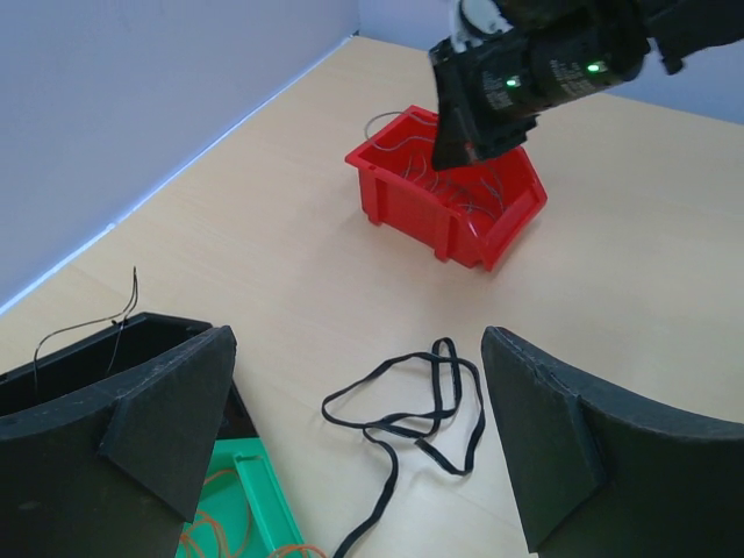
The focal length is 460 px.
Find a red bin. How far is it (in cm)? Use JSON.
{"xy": [412, 202], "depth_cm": 45.3}
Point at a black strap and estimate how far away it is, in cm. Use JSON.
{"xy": [435, 357], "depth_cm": 40.1}
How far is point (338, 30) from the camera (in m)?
0.771
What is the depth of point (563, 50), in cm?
28.1
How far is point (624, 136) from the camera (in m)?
0.591
